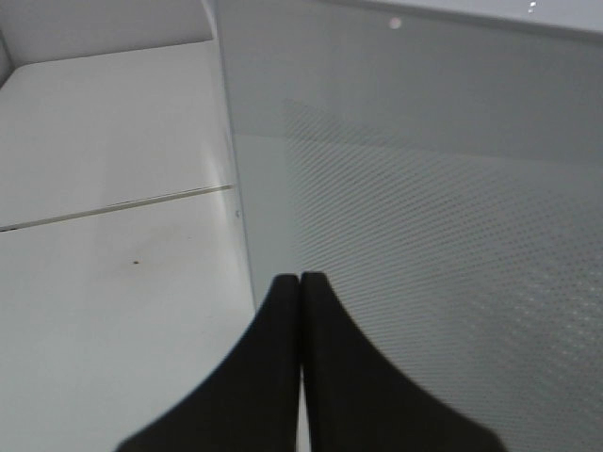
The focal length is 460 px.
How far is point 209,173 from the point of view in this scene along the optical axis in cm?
58.1

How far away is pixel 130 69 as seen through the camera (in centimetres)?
93.8

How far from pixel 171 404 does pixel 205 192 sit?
0.893ft

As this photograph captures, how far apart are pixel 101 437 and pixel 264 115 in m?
0.240

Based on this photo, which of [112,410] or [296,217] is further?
[112,410]

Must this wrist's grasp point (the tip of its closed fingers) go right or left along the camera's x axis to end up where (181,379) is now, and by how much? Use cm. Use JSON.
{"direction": "left", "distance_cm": 8.5}

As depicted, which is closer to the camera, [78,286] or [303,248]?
[303,248]

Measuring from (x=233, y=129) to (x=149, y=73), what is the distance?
0.747m

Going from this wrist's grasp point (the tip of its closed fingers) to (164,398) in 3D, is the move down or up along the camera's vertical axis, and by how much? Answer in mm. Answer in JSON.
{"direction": "down", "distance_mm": 103}

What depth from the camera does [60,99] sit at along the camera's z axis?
82.4 cm

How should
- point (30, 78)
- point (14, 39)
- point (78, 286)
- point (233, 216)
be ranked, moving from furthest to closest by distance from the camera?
point (30, 78) > point (14, 39) > point (233, 216) > point (78, 286)

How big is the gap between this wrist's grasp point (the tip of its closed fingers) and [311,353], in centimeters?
3.5

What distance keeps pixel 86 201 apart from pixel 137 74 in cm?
44.3

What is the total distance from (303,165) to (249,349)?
0.452 ft

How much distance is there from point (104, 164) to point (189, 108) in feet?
0.606

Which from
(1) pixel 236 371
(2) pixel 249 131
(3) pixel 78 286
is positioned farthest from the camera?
(3) pixel 78 286

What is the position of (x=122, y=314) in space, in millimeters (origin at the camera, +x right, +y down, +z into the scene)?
(-149, 93, 395)

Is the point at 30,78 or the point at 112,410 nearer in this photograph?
the point at 112,410

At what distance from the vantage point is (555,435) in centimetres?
17.7

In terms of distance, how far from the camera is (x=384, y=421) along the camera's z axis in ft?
0.198

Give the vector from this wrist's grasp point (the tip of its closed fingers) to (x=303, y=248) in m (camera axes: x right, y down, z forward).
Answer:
(0.002, -0.009, 0.125)

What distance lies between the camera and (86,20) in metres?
0.870

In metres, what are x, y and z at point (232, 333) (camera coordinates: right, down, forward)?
(-0.053, 0.102, 0.369)

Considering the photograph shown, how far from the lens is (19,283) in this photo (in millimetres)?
437

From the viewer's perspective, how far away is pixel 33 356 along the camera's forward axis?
36.5cm

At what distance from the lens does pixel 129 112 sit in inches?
29.66

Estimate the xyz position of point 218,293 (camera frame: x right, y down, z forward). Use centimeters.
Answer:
(-7.1, 7.7, 40.7)
